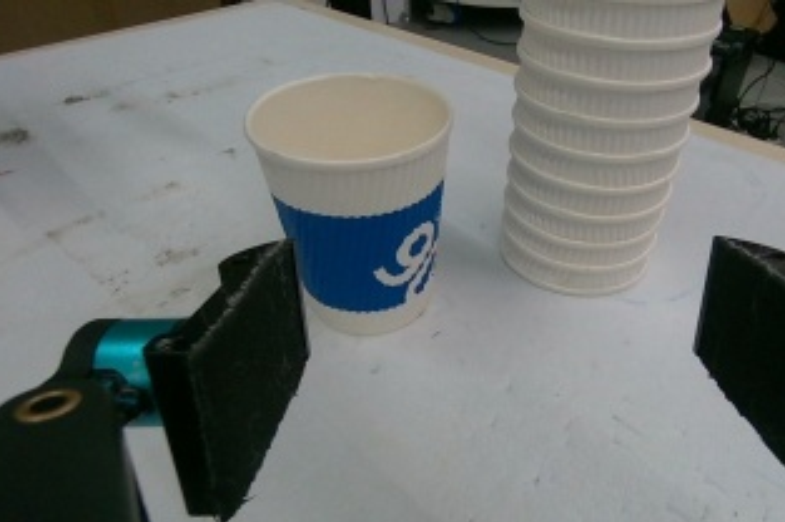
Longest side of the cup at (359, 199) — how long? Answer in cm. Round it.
About 11 centimeters.

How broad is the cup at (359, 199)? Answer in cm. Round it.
About 6 centimeters.

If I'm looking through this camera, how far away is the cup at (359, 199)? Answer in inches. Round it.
About 8 inches.

